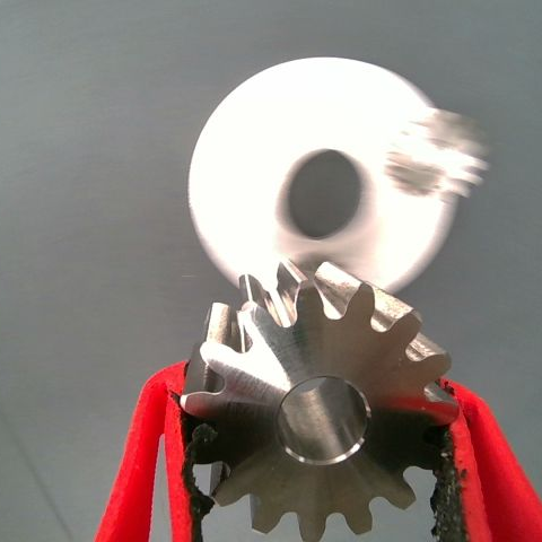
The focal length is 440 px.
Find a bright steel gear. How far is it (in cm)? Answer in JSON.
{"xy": [348, 383], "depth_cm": 7.4}
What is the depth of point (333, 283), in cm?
8.1
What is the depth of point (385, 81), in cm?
22.3
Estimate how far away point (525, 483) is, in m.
0.065
